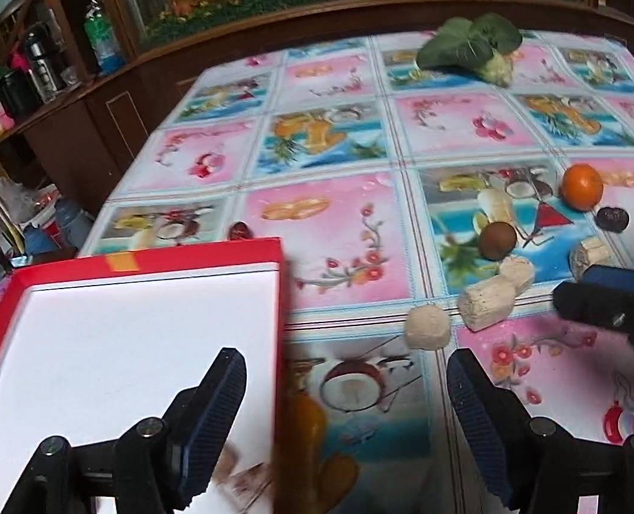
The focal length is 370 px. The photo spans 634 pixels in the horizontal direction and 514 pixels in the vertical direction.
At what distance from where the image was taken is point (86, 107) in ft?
3.675

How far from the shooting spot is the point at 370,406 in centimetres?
17.5

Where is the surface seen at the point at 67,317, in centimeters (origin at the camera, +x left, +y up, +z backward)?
(20.1, -4.8, -24.3)

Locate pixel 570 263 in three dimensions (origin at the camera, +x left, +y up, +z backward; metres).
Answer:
(-0.163, -0.004, -0.197)

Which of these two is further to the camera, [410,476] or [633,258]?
[633,258]

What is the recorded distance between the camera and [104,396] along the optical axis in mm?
193

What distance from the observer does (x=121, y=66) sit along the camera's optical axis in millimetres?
1141

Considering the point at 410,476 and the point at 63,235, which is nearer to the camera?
the point at 410,476

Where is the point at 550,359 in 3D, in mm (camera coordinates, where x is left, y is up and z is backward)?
(-126, -56, -165)

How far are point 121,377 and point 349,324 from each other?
5.87 inches

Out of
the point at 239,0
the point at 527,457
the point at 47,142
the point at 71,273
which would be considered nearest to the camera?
the point at 527,457

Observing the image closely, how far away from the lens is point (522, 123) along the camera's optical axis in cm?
31.7

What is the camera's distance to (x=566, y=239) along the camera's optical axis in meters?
0.214

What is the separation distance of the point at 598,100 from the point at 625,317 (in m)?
0.401

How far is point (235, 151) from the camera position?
1.233 ft

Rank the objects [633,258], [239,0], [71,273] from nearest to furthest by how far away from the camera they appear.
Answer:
[633,258] → [71,273] → [239,0]

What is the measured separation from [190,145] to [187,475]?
1.303 ft

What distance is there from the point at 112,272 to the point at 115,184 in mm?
1379

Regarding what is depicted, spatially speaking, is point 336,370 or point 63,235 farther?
point 63,235

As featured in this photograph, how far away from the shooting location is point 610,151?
0.265 m

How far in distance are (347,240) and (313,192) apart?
6.4 centimetres

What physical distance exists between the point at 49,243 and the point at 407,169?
5.441 ft

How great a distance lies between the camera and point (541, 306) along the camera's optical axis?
18.8cm
